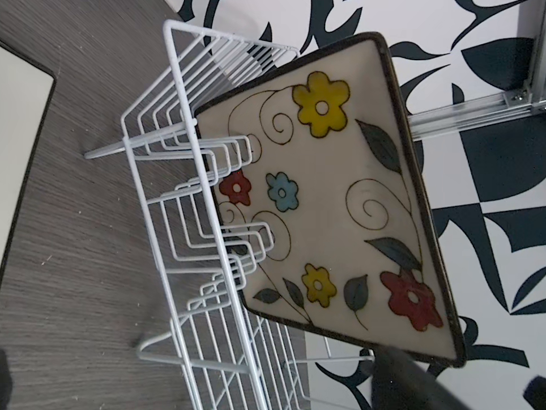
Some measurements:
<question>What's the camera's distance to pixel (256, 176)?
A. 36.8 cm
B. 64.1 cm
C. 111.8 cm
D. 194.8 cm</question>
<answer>A</answer>
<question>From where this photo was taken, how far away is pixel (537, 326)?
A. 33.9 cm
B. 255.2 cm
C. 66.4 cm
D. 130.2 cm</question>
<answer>C</answer>
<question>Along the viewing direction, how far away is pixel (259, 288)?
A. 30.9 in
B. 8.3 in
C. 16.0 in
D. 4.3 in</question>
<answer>C</answer>
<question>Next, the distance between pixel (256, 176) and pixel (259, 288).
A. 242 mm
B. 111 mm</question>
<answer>B</answer>
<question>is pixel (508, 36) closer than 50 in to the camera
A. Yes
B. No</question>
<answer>A</answer>
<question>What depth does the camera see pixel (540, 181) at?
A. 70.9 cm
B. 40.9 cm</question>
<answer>A</answer>
